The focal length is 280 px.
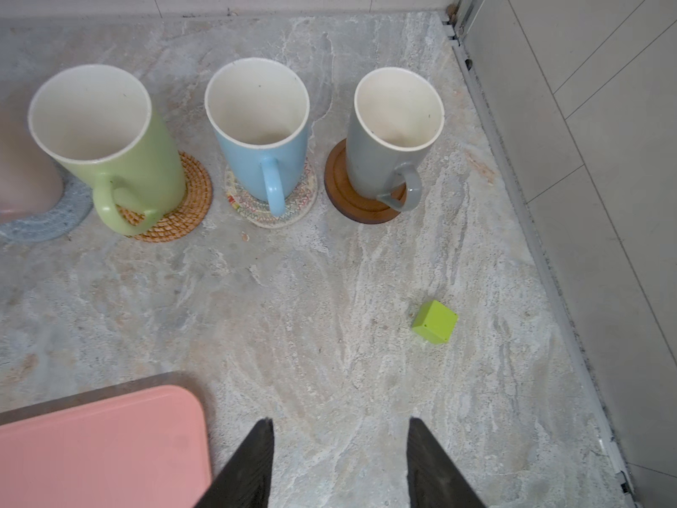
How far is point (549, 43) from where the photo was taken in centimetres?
37.8

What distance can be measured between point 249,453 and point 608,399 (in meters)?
0.48

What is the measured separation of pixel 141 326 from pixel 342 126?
0.31m

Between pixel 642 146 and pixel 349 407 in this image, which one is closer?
pixel 349 407

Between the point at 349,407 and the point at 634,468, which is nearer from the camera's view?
the point at 349,407

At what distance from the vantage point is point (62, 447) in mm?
235

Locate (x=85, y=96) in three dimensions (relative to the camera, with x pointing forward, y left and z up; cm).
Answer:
(23.4, 20.3, 11.8)

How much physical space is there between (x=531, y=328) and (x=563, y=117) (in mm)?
252

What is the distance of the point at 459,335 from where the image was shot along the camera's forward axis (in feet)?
1.03

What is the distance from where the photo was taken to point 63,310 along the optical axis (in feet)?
0.89

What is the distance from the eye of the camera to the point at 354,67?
16.07 inches

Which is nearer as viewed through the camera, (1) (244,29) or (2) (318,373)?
(2) (318,373)

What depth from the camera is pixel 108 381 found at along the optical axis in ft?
0.85

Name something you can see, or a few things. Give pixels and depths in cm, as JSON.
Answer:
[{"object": "small lime-green cube", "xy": [435, 328], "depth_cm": 28.2}, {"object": "light blue mug", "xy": [267, 162], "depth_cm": 23.2}, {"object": "light green mug", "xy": [130, 158], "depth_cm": 21.6}, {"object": "woven rattan round", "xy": [189, 205], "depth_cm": 31.0}, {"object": "blue-grey knit round", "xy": [39, 223], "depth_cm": 28.6}, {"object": "dark wooden disc", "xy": [345, 201], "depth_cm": 33.2}]

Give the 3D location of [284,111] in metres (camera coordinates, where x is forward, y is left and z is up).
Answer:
(0.278, 0.052, 0.125)

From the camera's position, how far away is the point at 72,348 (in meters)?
0.26

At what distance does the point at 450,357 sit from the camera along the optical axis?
306 millimetres

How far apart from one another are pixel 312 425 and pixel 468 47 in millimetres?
590
